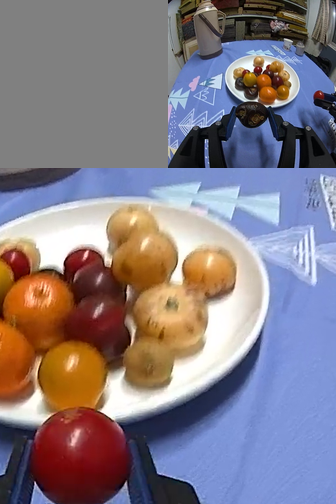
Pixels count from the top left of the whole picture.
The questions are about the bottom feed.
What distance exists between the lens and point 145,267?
247 millimetres

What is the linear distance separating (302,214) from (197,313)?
26.5 centimetres

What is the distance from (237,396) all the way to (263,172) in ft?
1.34

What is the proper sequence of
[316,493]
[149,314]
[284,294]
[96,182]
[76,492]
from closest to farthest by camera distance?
[76,492] → [316,493] → [149,314] → [284,294] → [96,182]

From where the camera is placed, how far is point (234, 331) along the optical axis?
0.836 feet

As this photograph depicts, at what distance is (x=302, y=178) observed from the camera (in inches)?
20.18

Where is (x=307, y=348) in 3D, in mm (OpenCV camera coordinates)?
(100, 8, 268)

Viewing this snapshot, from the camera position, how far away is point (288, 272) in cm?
33.7

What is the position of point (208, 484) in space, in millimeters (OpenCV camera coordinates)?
(23, 76, 195)

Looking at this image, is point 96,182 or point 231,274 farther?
point 96,182

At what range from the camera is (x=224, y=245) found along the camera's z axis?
317 mm

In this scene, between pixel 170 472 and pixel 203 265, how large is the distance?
0.484 feet

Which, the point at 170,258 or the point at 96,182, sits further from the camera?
the point at 96,182

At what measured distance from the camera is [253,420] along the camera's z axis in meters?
0.23

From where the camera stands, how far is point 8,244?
1.014ft

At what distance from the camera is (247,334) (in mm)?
228

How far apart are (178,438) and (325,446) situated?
0.09 meters
